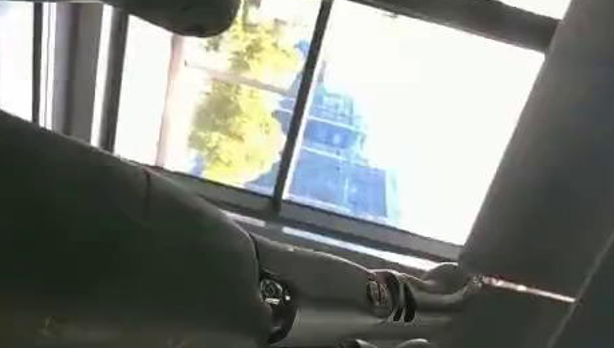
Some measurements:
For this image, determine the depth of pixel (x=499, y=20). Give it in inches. Roughly 104.2 inches
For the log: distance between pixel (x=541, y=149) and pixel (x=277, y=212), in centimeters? Roughly 139.2 centimeters
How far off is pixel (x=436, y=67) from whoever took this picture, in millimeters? Roughly 2826 millimeters
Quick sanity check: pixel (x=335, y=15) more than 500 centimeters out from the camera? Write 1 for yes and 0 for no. 0
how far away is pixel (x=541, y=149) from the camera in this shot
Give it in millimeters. Roughly 2794 millimeters
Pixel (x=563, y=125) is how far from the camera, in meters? Roughly 2.719 meters
